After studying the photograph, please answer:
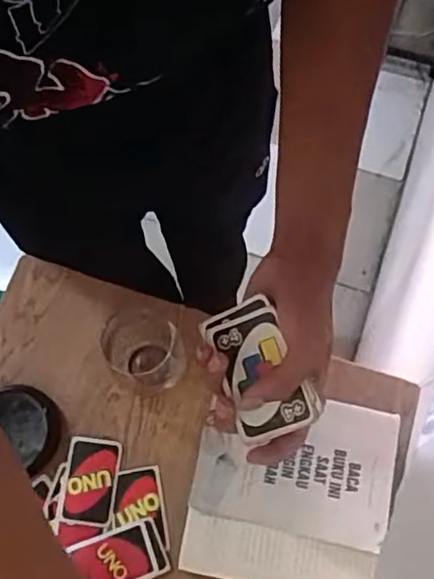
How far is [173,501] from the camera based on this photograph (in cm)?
65.7

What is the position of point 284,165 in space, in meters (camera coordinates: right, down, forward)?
(0.050, -0.092, 0.473)

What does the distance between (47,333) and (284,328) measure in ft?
1.19

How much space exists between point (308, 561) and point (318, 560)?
1.0 cm

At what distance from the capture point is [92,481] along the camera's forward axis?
660 millimetres

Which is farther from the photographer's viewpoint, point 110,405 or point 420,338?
point 420,338

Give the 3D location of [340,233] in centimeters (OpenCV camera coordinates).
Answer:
(8.7, -3.9, 45.4)

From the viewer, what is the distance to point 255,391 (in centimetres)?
44.0

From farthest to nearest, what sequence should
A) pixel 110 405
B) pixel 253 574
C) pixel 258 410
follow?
pixel 110 405 → pixel 253 574 → pixel 258 410

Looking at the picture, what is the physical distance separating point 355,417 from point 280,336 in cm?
26.6

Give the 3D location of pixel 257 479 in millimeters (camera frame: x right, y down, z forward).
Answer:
(41, 192, 646)

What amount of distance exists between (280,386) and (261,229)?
805mm

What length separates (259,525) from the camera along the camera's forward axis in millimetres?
635

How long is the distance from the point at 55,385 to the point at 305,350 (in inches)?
13.94

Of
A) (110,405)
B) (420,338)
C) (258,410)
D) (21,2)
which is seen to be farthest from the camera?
(420,338)

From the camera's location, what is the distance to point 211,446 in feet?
2.15

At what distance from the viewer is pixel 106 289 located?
0.72 metres

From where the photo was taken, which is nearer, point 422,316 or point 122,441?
point 122,441

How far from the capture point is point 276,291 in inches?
17.98

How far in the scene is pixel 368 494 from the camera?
2.112 feet

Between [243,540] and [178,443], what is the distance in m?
0.12

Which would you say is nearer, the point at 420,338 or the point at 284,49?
the point at 284,49

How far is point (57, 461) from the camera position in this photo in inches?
25.94
